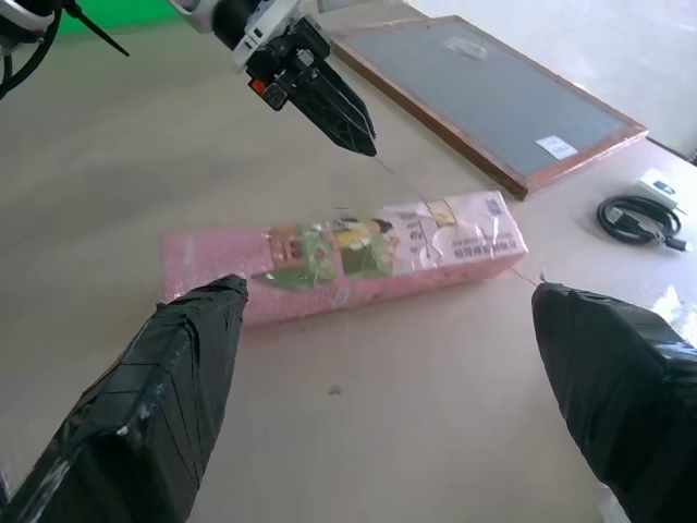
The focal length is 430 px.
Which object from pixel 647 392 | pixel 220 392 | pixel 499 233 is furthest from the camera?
pixel 499 233

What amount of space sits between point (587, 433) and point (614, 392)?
0.012 meters

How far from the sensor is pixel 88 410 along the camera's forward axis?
56mm

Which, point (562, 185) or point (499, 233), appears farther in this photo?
point (562, 185)

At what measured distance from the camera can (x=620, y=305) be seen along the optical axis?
7.8cm

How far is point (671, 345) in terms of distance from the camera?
0.066m

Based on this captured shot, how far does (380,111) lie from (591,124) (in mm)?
256

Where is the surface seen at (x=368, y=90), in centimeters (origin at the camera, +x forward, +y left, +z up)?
(52.2, -2.9, 20.9)

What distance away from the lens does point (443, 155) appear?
0.455m

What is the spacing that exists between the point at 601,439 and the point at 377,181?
35.8cm

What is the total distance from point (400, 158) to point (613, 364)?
39.3 centimetres

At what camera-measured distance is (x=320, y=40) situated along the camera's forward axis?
262 mm

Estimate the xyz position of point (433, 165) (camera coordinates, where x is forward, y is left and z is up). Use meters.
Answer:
(0.443, -0.092, 0.100)

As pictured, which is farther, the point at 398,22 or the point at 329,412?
the point at 398,22

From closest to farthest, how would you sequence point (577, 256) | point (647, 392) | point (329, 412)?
point (647, 392) < point (329, 412) < point (577, 256)

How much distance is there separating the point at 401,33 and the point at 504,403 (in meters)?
0.556

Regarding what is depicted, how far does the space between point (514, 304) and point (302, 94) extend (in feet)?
0.722

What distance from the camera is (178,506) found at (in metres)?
0.064

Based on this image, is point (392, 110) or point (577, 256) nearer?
point (577, 256)

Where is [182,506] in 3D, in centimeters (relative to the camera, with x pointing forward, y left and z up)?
(6.5, 2.5, -3.7)

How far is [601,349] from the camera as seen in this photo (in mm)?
74

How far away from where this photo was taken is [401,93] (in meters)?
0.501

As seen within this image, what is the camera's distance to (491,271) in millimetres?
327
